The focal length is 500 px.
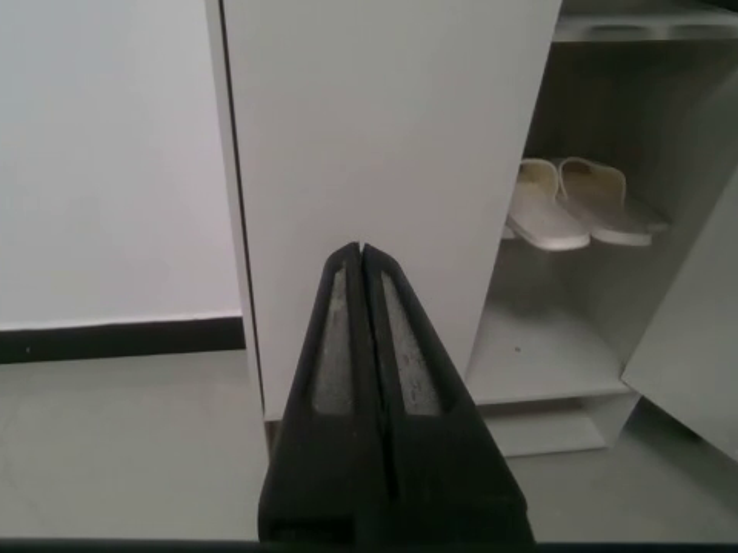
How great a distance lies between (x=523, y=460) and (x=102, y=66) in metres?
0.748

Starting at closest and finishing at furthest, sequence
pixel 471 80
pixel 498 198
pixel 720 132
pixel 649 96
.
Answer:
1. pixel 471 80
2. pixel 498 198
3. pixel 720 132
4. pixel 649 96

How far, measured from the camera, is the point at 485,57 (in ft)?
1.238

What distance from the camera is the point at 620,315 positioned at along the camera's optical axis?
0.693 meters

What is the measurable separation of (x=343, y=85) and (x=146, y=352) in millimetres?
612

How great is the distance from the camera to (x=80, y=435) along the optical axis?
698 millimetres

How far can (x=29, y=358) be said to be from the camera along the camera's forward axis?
0.763 metres

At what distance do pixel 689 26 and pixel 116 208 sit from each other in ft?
2.198

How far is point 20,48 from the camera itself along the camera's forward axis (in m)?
0.542

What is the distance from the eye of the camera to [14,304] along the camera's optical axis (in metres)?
0.721

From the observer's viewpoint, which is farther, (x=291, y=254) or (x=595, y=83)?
(x=595, y=83)

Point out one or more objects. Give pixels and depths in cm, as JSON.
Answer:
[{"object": "pale slippers", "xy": [585, 208], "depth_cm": 57.8}, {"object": "shelf", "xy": [552, 332], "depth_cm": 73.4}]

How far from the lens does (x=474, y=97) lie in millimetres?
394

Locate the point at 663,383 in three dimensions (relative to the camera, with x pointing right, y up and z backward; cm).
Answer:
(34.1, -12.5, -62.3)

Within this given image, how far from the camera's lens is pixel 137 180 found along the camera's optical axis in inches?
25.57

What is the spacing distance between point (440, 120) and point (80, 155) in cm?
47.9

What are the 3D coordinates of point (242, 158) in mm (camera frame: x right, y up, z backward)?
(-97, 90, -380)

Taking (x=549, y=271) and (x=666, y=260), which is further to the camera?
(x=549, y=271)
